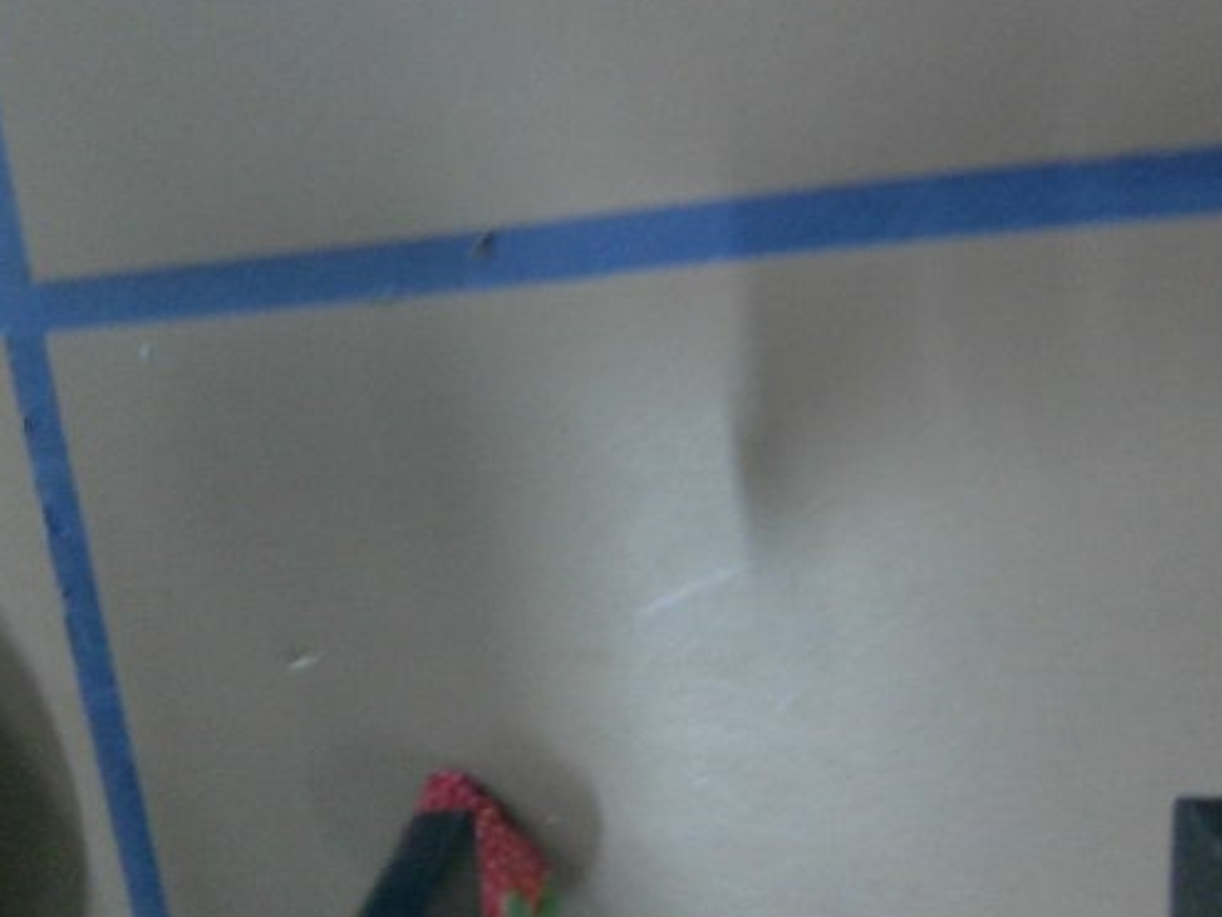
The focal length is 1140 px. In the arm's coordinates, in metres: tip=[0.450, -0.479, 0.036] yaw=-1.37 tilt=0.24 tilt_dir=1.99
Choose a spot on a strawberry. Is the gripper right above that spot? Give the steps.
Strawberry: at (517, 876)
Going straight down, the gripper lands at: (856, 715)
Offset right in the image ≈ -0.059 m
Offset up in the image ≈ -0.028 m
Image right, in the arm's axes = (cos(yaw), sin(yaw)) = (cos(-1.37), sin(-1.37)) = (0.199, -0.980)
Image up, in the arm's axes = (-sin(yaw), cos(yaw)) = (0.980, 0.199)
Move = offset right × image right + offset up × image up = -0.059 × (0.199, -0.980) + (-0.028) × (0.980, 0.199) = (-0.039, 0.052) m
Target = tip + move = (0.450, -0.479) + (-0.039, 0.052) = (0.411, -0.427) m
Length of the move = √((-0.039)² + 0.052²) = 0.065 m
Lined up (within 0.02 m)? 0.065 ≥ 0.02, so no
